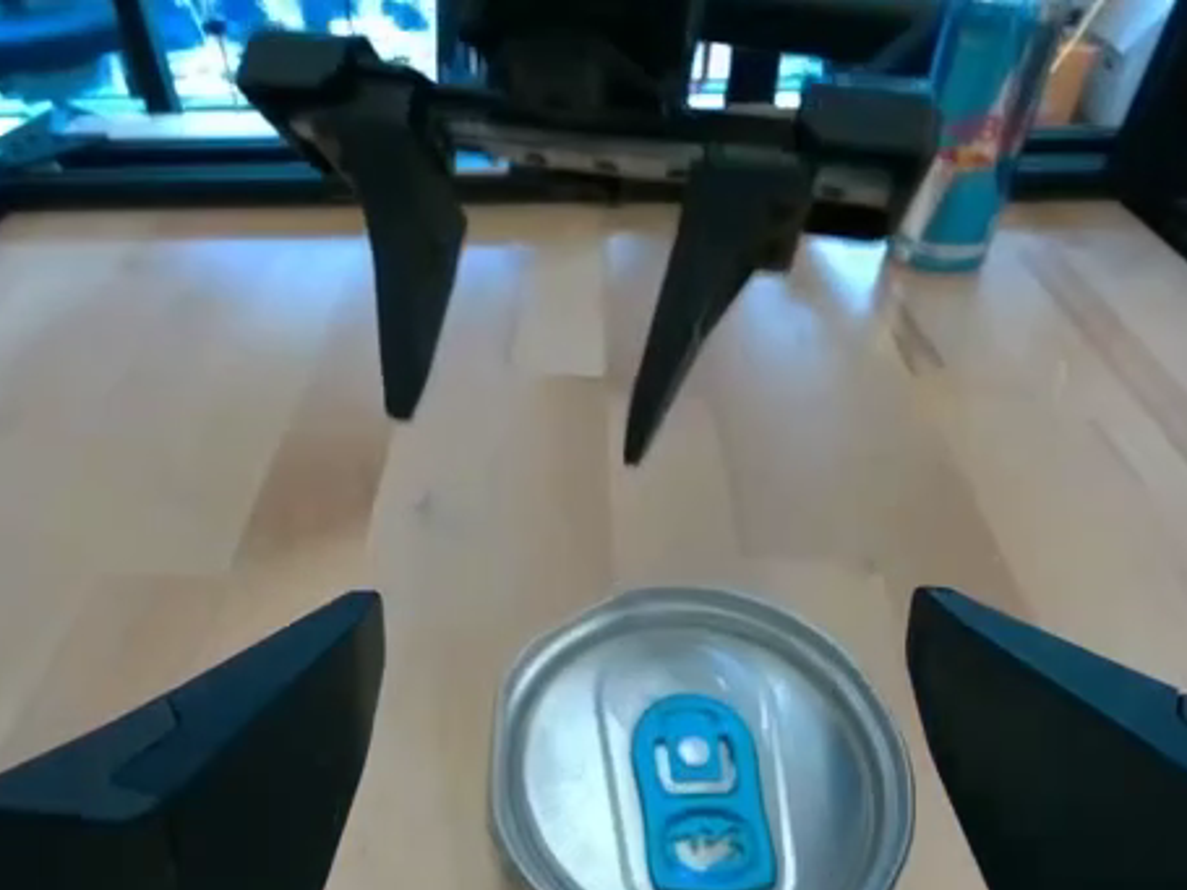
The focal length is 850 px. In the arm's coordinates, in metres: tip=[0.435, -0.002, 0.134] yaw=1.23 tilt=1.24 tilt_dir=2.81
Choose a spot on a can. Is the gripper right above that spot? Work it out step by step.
Can: pixel (995, 53)
Where the gripper would land: below the image
Error right in the image ~ 0.197 m
Error up in the image ~ 0.355 m
Image right, in the arm's axes = (cos(yaw), sin(yaw)) = (cos(1.23), sin(1.23)) = (0.334, 0.942)
Image up, in the arm's axes = (-sin(yaw), cos(yaw)) = (-0.942, 0.334)
Move = error right * image right + error up * image up = 0.197 * (0.334, 0.942) + 0.355 * (-0.942, 0.334) = (-0.269, 0.304) m
Target = tip + move = (0.435, -0.002) + (-0.269, 0.304) = (0.166, 0.302) m
Length of the move = sqrt((-0.269)**2 + 0.304**2) = 0.406 m
Lined up (within 0.02 m)? 0.406 >= 0.02, so no
